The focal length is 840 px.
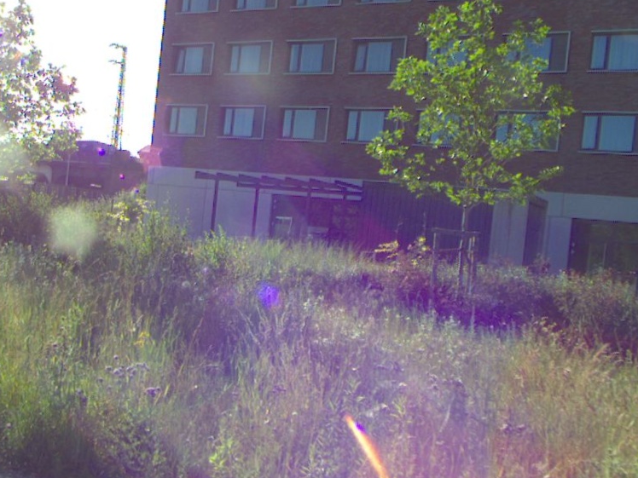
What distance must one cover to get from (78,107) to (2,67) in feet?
6.26

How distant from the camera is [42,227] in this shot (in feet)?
51.8

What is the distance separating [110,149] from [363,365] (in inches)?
2550

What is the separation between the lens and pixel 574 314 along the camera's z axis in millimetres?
12485

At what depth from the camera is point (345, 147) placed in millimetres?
38508

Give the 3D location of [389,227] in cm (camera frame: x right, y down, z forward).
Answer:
(229, -36, 2993)

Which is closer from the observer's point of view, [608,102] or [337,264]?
[337,264]

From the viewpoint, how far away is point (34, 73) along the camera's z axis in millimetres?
16232

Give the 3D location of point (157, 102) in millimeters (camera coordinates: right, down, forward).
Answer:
(-8399, -6774, 42703)

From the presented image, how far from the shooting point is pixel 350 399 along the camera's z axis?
5675 millimetres

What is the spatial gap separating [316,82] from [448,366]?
31.5m

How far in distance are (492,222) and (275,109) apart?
14829mm

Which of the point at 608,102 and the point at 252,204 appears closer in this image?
the point at 608,102

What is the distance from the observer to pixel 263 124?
40.1 meters

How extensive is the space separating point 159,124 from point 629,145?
70.4 feet

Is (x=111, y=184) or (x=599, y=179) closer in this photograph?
(x=599, y=179)

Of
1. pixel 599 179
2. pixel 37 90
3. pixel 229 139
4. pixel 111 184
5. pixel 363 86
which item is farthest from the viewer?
pixel 111 184

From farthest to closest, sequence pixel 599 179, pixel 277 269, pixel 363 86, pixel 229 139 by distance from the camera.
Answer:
pixel 229 139, pixel 363 86, pixel 599 179, pixel 277 269

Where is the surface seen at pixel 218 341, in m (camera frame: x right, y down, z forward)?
(-0.96, 0.93, 7.92)

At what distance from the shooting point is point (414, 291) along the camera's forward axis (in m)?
12.9

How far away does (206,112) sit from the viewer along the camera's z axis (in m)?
41.4

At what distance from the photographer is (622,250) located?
34168 mm

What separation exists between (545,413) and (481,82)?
6.86 meters
